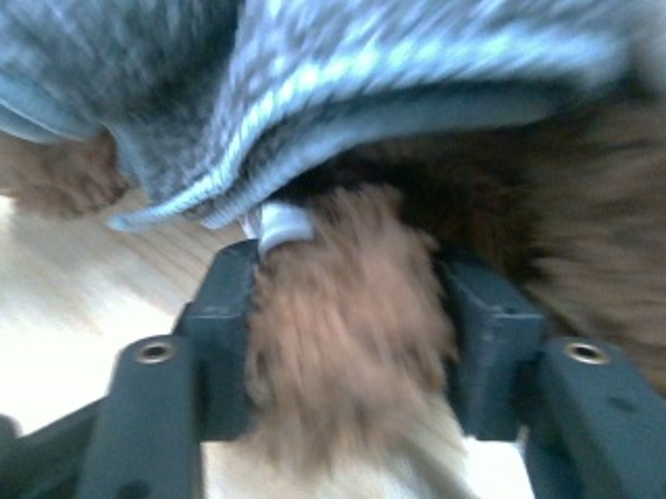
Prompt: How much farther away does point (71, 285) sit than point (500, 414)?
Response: approximately 3.0 inches

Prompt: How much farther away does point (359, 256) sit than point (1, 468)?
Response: approximately 1.4 inches

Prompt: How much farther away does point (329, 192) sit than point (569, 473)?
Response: approximately 1.3 inches

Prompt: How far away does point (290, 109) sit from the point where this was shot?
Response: approximately 2.9 inches

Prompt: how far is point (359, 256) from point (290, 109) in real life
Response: approximately 1.1 inches

